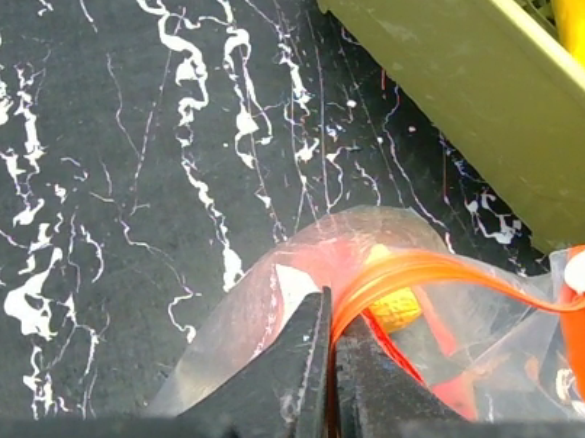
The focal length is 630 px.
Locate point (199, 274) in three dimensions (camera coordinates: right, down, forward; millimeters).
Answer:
(-59, 36, 409)

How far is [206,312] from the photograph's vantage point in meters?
0.40

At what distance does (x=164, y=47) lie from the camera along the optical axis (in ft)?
1.57

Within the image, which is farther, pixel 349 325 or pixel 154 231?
pixel 154 231

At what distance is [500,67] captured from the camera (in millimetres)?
329

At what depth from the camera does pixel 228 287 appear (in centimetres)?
40.6

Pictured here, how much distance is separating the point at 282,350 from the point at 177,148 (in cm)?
35.0

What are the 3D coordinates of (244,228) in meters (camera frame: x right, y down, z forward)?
(-0.031, 0.006, 0.424)

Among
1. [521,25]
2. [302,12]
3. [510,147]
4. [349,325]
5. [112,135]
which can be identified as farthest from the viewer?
[302,12]

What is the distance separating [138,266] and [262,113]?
14.0 centimetres

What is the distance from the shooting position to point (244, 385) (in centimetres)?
9.5

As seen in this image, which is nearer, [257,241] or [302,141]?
[257,241]

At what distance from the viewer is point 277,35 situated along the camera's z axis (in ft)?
1.61

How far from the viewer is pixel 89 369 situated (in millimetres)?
382

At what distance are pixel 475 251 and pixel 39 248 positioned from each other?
0.941 ft

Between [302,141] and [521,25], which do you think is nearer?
[521,25]

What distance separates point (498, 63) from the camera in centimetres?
32.7

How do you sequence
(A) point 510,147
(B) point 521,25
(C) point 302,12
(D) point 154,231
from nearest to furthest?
(B) point 521,25
(A) point 510,147
(D) point 154,231
(C) point 302,12

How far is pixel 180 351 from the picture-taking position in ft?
1.27

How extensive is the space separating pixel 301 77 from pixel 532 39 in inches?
8.41

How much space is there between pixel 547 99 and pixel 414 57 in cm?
11.5

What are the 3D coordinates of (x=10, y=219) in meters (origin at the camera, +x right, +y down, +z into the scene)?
(-0.180, 0.001, 0.417)

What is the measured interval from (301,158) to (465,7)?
0.16 m
